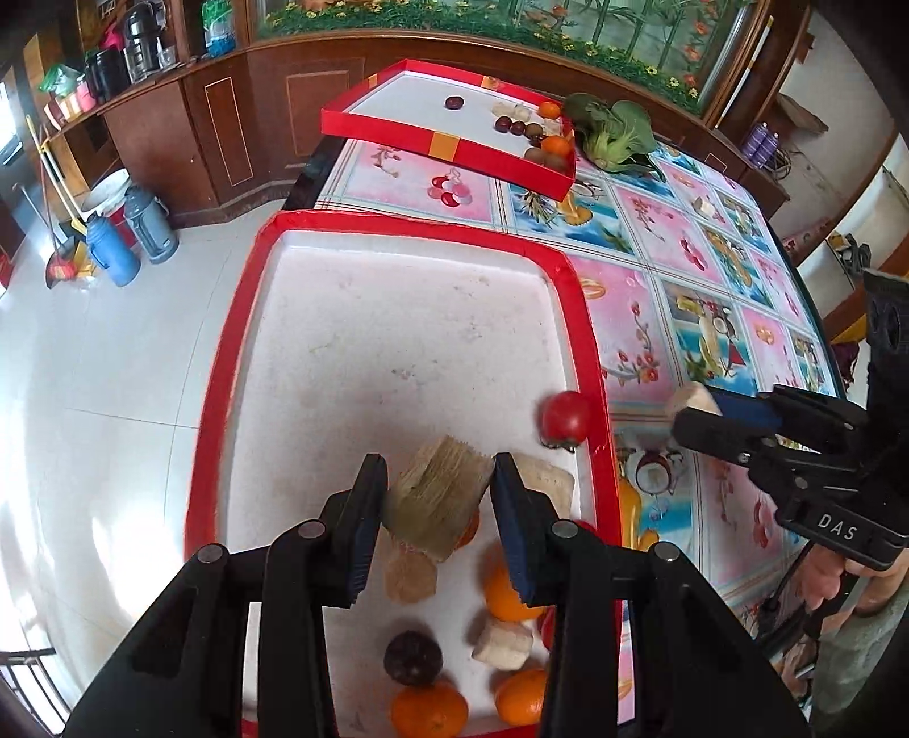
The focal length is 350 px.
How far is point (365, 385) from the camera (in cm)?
18.4
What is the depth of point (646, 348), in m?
0.24
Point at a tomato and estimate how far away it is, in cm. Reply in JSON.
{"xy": [565, 417], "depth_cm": 17.4}
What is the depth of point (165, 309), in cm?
100.1
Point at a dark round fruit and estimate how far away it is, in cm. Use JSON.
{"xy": [413, 658], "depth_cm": 11.1}
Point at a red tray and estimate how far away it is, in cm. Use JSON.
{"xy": [585, 318], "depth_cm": 20.5}
